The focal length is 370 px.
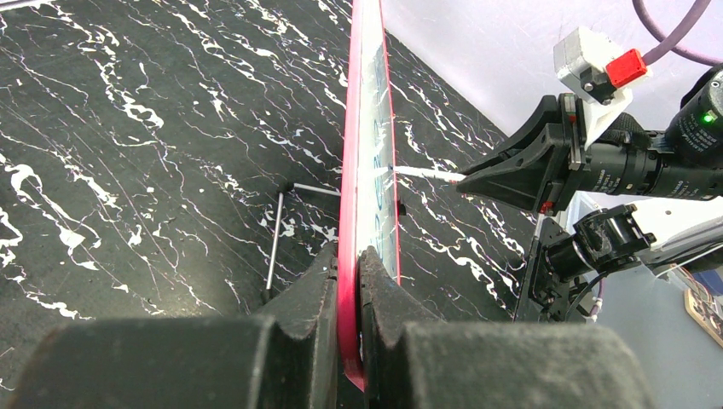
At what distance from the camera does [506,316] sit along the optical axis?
1.681ft

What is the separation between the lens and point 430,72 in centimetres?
75.3

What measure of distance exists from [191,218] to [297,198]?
0.12 meters

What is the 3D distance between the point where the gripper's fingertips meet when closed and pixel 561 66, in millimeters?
225

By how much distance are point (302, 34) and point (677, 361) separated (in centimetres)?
85.6

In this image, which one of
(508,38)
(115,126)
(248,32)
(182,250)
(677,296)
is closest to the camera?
(182,250)

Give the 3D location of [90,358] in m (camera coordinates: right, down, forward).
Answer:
(-0.022, 0.013, 0.031)

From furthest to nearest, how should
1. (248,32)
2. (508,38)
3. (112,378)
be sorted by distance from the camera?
1. (508,38)
2. (248,32)
3. (112,378)

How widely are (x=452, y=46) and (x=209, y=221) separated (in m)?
0.61

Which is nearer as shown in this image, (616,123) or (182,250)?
(616,123)

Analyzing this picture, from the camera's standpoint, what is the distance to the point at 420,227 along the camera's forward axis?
20.40 inches

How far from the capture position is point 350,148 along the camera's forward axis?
0.14 metres

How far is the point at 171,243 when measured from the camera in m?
0.35

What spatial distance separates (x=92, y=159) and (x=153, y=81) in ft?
0.43

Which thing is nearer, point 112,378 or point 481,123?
point 112,378

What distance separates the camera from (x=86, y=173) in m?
0.34

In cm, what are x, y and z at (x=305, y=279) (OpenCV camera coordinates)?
(-1.3, 1.9, 10.0)

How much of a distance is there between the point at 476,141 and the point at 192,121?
0.51m

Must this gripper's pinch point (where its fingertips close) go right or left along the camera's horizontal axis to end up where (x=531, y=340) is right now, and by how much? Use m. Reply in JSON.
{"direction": "right", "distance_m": 0.018}

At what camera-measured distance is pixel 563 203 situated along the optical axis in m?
0.33

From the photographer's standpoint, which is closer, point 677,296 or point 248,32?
point 248,32

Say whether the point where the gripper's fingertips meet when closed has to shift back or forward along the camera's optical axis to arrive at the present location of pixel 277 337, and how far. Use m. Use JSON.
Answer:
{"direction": "back", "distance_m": 0.111}

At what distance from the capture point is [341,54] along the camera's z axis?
63.9 cm

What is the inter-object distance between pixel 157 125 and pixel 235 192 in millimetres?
113

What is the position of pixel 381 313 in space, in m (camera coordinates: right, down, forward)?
(0.006, 0.022, 0.077)

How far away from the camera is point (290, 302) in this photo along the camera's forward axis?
3.32 inches

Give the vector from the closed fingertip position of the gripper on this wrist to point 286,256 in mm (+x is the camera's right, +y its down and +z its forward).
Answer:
(-72, 34, 251)
